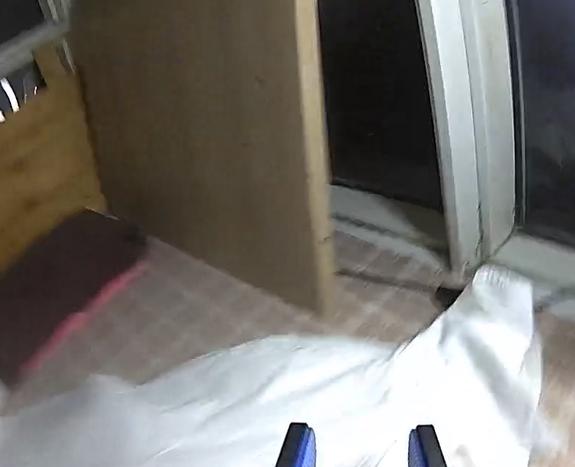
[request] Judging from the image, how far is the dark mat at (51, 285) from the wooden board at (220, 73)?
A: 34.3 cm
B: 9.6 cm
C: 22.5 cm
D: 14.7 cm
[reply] A
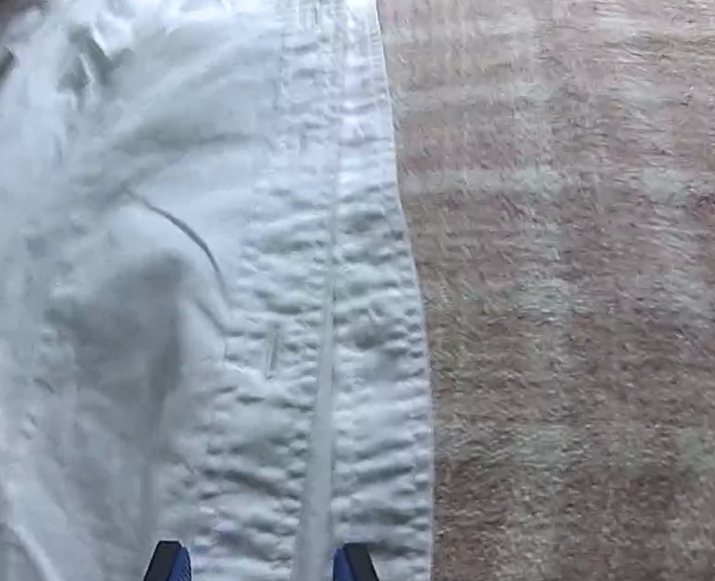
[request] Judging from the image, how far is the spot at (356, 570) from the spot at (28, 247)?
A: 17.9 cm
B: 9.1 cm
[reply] A
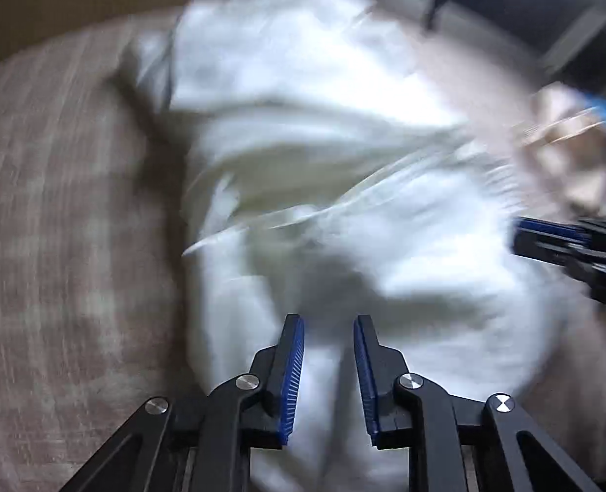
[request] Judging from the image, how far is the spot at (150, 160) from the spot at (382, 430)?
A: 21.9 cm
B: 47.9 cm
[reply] A
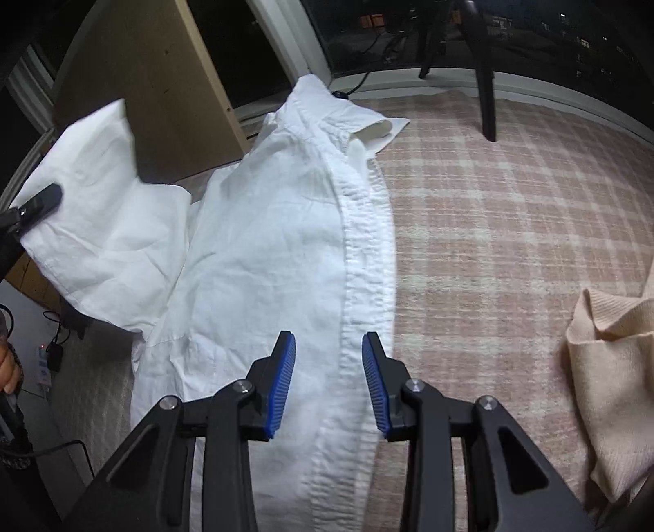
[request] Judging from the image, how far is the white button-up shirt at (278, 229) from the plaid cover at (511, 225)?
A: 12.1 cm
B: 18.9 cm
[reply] B
